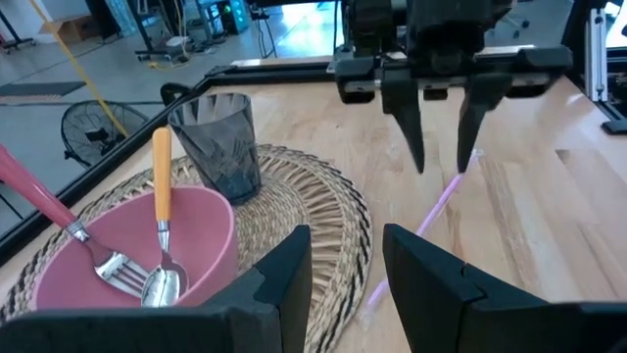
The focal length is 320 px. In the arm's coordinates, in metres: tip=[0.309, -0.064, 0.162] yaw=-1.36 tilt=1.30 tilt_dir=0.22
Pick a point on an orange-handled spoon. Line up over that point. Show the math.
Orange-handled spoon: pixel (162, 197)
Spot straight below the gripper: below the image
Error right in the image ≈ -0.159 m
Error up in the image ≈ 0.151 m
Image right, in the arm's axes = (cos(yaw), sin(yaw)) = (cos(-1.36), sin(-1.36)) = (0.209, -0.978)
Image up, in the arm's axes = (-sin(yaw), cos(yaw)) = (0.978, 0.209)
Move = error right · image right + error up · image up = -0.159 · (0.209, -0.978) + 0.151 · (0.978, 0.209) = (0.114, 0.187) m
New position = tip + move = (0.309, -0.064) + (0.114, 0.187) = (0.423, 0.123) m
Distance to move = √(0.114² + 0.187²) = 0.219 m
Already lined up (within 0.02 m)? 0.219 ≥ 0.02, so no
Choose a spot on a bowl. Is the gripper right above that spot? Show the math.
Bowl: pixel (148, 246)
Spot straight below the gripper: below the image
Error right in the image ≈ -0.183 m
Error up in the image ≈ 0.134 m
Image right, in the arm's axes = (cos(yaw), sin(yaw)) = (cos(-1.36), sin(-1.36)) = (0.209, -0.978)
Image up, in the arm's axes = (-sin(yaw), cos(yaw)) = (0.978, 0.209)
Move = error right · image right + error up · image up = -0.183 · (0.209, -0.978) + 0.134 · (0.978, 0.209) = (0.093, 0.207) m
New position = tip + move = (0.309, -0.064) + (0.093, 0.207) = (0.402, 0.143) m
Distance to move = √(0.093² + 0.207²) = 0.227 m
Lined up (within 0.02 m)? 0.227 ≥ 0.02, so no
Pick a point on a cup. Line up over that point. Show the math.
Cup: pixel (220, 142)
Spot straight below the gripper: below the image
Error right in the image ≈ -0.114 m
Error up in the image ≈ 0.214 m
Image right, in the arm's axes = (cos(yaw), sin(yaw)) = (cos(-1.36), sin(-1.36)) = (0.209, -0.978)
Image up, in the arm's axes = (-sin(yaw), cos(yaw)) = (0.978, 0.209)
Move = error right · image right + error up · image up = -0.114 · (0.209, -0.978) + 0.214 · (0.978, 0.209) = (0.185, 0.156) m
New position = tip + move = (0.309, -0.064) + (0.185, 0.156) = (0.494, 0.092) m
Distance to move = √(0.185² + 0.156²) = 0.242 m
Already lined up (within 0.02 m)? 0.242 ≥ 0.02, so no
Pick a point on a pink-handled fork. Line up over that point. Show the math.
Pink-handled fork: pixel (59, 216)
Spot straight below the gripper: below the image
Error right in the image ≈ -0.230 m
Error up in the image ≈ 0.117 m
Image right, in the arm's axes = (cos(yaw), sin(yaw)) = (cos(-1.36), sin(-1.36)) = (0.209, -0.978)
Image up, in the arm's axes = (-sin(yaw), cos(yaw)) = (0.978, 0.209)
Move = error right · image right + error up · image up = -0.230 · (0.209, -0.978) + 0.117 · (0.978, 0.209) = (0.066, 0.249) m
New position = tip + move = (0.309, -0.064) + (0.066, 0.249) = (0.375, 0.185) m
Distance to move = √(0.066² + 0.249²) = 0.258 m
Already lined up (within 0.02 m)? 0.258 ≥ 0.02, so no
